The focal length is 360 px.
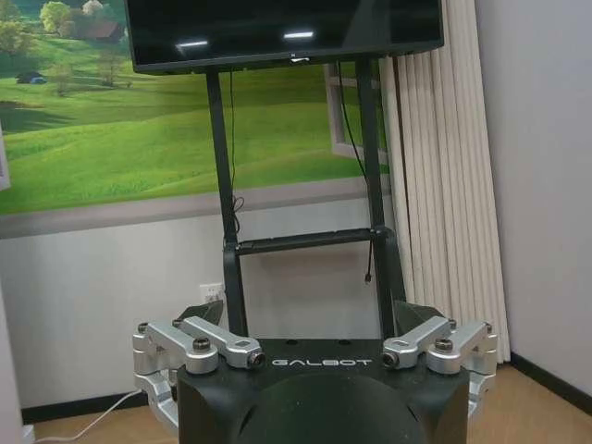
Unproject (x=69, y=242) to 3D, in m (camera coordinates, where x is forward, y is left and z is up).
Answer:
(1.304, 0.807, -0.064)

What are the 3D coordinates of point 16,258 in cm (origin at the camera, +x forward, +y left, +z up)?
(128.7, 99.1, -11.9)

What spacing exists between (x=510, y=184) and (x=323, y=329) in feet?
2.841

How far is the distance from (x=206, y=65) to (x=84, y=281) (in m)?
0.885

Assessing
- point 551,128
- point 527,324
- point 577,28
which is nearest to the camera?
point 577,28

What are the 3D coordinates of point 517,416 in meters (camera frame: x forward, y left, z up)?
(1.085, -0.679, -0.578)

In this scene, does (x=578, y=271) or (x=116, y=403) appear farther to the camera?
(x=116, y=403)

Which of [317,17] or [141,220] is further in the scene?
[141,220]

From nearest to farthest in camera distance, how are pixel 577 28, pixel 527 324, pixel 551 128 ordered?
pixel 577 28
pixel 551 128
pixel 527 324

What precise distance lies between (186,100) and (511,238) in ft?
4.193

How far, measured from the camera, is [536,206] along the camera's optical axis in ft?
3.830

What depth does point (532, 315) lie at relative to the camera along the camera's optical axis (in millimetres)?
1243

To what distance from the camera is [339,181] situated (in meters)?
1.395

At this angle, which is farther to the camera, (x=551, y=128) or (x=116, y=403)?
(x=116, y=403)

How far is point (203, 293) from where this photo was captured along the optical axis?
136.1 centimetres

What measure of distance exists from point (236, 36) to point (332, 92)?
17.04 inches

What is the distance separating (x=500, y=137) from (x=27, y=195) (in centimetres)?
169.7

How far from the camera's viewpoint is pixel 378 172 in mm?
1264

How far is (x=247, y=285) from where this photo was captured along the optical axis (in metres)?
1.387

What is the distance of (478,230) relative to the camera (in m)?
1.309

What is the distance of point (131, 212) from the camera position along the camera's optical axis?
1320 millimetres

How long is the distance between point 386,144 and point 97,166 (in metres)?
1.058

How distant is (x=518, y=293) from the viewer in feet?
4.247
